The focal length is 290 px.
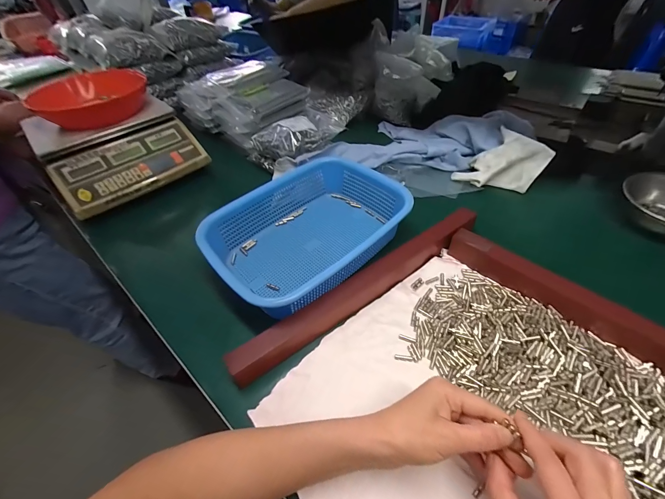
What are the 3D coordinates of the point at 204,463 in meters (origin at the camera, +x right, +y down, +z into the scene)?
(-0.103, 0.174, 0.238)

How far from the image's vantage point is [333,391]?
31.9cm

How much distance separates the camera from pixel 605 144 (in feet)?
2.009

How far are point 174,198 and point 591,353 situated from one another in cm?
74.2

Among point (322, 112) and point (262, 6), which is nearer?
point (322, 112)

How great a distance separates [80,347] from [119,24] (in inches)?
38.89

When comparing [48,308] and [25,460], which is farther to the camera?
[25,460]

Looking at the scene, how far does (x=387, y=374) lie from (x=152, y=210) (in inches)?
22.39

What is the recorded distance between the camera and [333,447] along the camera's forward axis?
0.771 feet

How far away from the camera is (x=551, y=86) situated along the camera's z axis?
1426 mm

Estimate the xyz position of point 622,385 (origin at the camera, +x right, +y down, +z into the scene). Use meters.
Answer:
(0.291, 0.136, 0.295)

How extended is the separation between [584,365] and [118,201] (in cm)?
72.0

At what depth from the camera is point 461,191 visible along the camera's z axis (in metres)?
0.543

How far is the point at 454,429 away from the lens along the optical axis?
0.751 ft

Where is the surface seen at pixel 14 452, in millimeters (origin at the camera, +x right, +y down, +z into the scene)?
(-1133, 723, 1046)

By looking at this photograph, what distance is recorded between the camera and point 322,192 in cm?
55.0

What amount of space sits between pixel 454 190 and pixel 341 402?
41.9 centimetres

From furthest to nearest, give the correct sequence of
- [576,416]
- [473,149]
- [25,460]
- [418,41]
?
[25,460], [418,41], [473,149], [576,416]

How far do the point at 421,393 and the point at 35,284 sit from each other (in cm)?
79.5

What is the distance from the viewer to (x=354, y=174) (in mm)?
509

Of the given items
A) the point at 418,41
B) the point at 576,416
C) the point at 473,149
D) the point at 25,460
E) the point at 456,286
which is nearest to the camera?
the point at 576,416

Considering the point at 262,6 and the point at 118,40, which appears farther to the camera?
the point at 262,6

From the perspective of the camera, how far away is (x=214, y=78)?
0.707 metres
